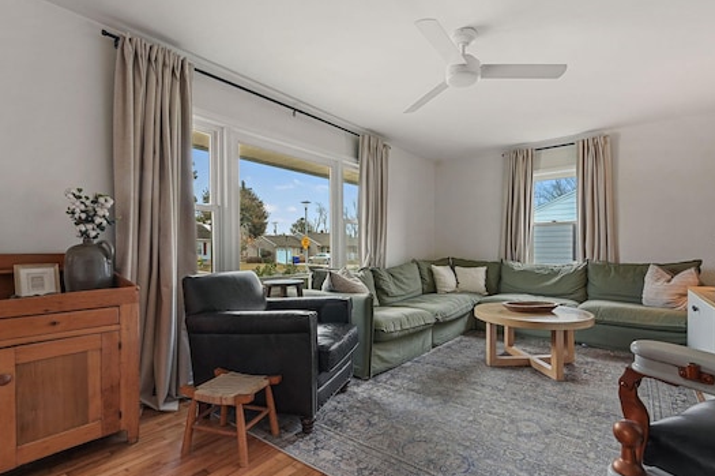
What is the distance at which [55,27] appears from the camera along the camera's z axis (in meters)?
2.20

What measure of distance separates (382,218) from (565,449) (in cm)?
306

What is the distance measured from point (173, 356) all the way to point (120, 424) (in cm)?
62

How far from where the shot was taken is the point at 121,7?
7.14 feet

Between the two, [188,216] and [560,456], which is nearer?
[560,456]

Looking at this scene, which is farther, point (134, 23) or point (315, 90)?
point (315, 90)

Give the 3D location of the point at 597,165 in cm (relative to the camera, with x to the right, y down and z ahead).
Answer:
(282, -84, 420)

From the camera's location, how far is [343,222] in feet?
13.9

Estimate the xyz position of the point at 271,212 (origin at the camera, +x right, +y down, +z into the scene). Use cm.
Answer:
(-80, -24, 349)

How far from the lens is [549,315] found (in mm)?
2859

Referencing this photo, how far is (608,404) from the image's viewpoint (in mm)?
2266

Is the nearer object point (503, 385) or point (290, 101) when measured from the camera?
point (503, 385)

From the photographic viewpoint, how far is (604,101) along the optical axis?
3359 millimetres

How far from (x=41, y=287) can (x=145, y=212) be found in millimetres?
667

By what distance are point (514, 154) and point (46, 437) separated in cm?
516

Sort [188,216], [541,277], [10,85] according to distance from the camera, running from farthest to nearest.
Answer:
[541,277] > [188,216] > [10,85]

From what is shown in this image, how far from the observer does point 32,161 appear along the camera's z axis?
6.88 ft

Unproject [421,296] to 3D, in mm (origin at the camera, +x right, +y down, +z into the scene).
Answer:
(777, 709, 4308)

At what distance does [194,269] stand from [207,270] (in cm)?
33

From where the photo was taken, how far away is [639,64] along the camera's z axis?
105 inches

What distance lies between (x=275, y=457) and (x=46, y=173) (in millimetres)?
2015

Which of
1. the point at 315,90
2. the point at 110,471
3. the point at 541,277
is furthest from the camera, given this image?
the point at 541,277

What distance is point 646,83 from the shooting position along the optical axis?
2.98 metres
